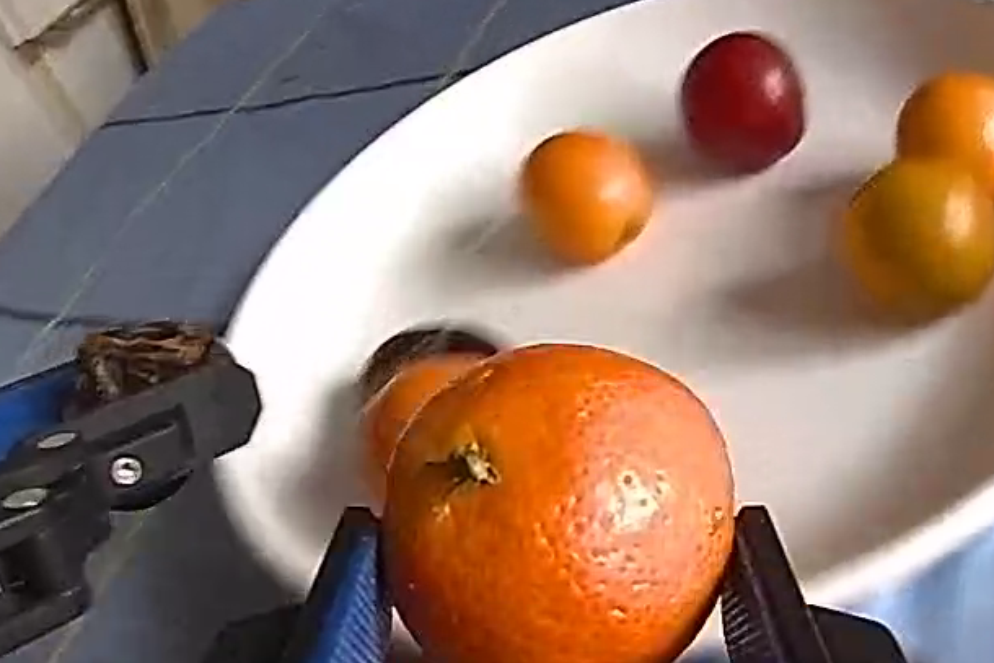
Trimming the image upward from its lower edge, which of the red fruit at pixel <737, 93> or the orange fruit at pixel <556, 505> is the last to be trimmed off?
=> the red fruit
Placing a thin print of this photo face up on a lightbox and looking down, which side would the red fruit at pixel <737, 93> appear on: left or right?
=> right
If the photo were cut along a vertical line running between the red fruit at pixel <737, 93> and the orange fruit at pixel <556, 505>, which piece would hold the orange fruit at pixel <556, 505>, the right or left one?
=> left
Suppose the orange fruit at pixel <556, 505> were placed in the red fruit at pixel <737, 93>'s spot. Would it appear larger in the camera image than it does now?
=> no
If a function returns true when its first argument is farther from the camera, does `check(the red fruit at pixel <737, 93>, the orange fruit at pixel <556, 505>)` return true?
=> yes
